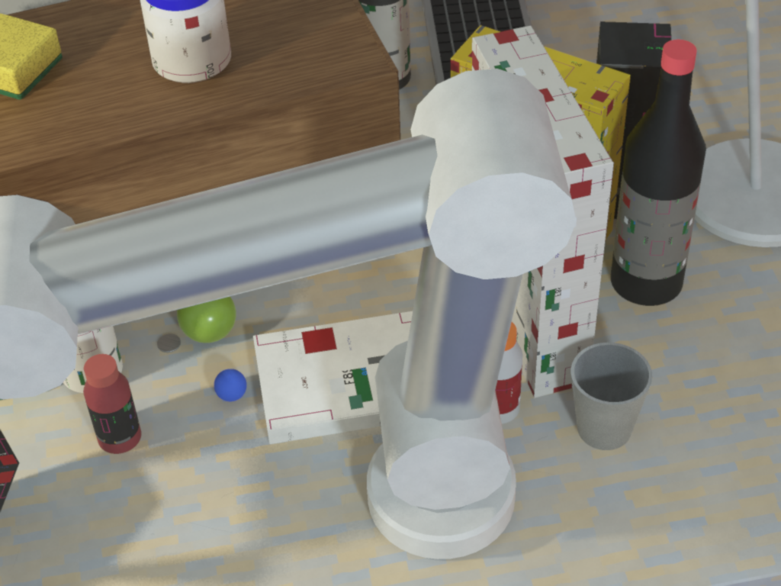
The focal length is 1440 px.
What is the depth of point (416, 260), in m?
1.55
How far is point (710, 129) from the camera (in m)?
1.68
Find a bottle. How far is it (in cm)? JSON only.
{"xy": [110, 405], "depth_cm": 133.3}
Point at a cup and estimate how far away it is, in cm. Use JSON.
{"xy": [609, 384], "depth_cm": 138.1}
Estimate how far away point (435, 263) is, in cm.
108.0
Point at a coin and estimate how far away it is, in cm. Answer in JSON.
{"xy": [168, 342], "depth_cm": 147.7}
